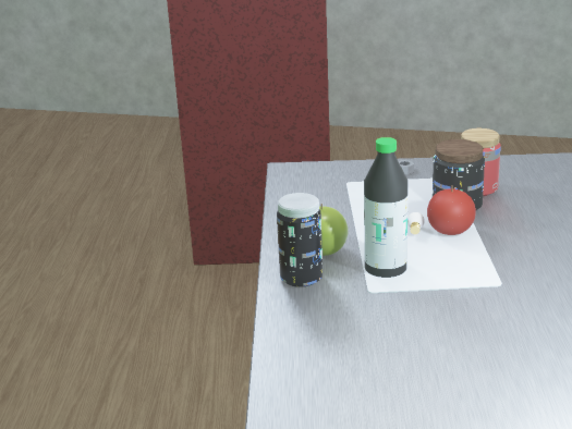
From the camera's point of view, how much farther is the point at (105, 399) than the point at (434, 187)? -> 0.97 m
What's the camera depth reading for the point at (286, 224)? -> 1.32 m
The bottle near (386, 213) is how far from the camera? -> 1.33 m
Compute the depth of the jar near (300, 240) in camera coordinates. -> 1.33 m
Identify whichever of the point at (354, 224) and the point at (128, 339) lies farther from the camera. -> the point at (128, 339)
